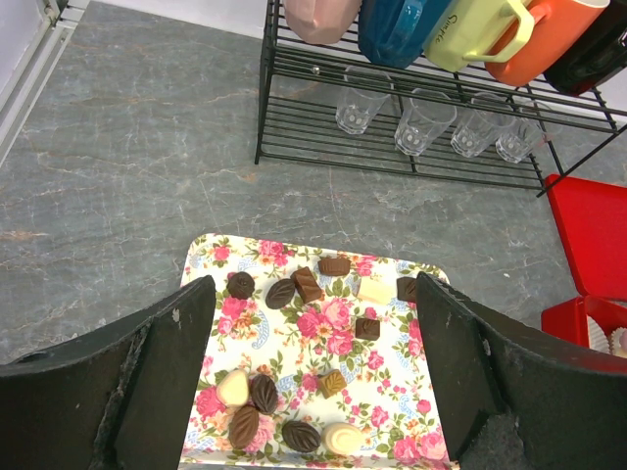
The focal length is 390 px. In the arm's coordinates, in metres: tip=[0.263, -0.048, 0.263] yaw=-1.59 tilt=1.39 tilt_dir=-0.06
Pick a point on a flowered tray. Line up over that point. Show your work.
Flowered tray: at (295, 343)
Spot straight below the gripper: (258, 380)
Offset right in the image ≈ 0.034 m
Offset up in the image ≈ 0.038 m
Image right, in the arm's axes = (cos(yaw), sin(yaw)) = (cos(-1.59), sin(-1.59)) = (-0.019, -1.000)
Image up, in the arm's axes = (-sin(yaw), cos(yaw)) = (1.000, -0.019)
Move = offset right × image right + offset up × image up = 0.034 × (-0.019, -1.000) + 0.038 × (1.000, -0.019) = (0.037, -0.035) m
Goal = tip + move = (0.263, -0.048) + (0.037, -0.035) = (0.300, -0.083) m
Length of the move = √(0.037² + (-0.035)²) = 0.051 m
Lined up already (within 0.02 m)? 0.051 ≥ 0.02, so no
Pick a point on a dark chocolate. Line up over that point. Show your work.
Dark chocolate: at (301, 438)
Spot straight below the gripper: (258, 380)
Offset right in the image ≈ 0.041 m
Offset up in the image ≈ -0.048 m
Image right, in the arm's axes = (cos(yaw), sin(yaw)) = (cos(-1.59), sin(-1.59)) = (-0.019, -1.000)
Image up, in the arm's axes = (-sin(yaw), cos(yaw)) = (1.000, -0.019)
Move = offset right × image right + offset up × image up = 0.041 × (-0.019, -1.000) + (-0.048) × (1.000, -0.019) = (-0.049, -0.040) m
Goal = tip + move = (0.263, -0.048) + (-0.049, -0.040) = (0.214, -0.088) m
Length of the move = √((-0.049)² + (-0.040)²) = 0.063 m
Lined up already (within 0.02 m)? 0.063 ≥ 0.02, so no
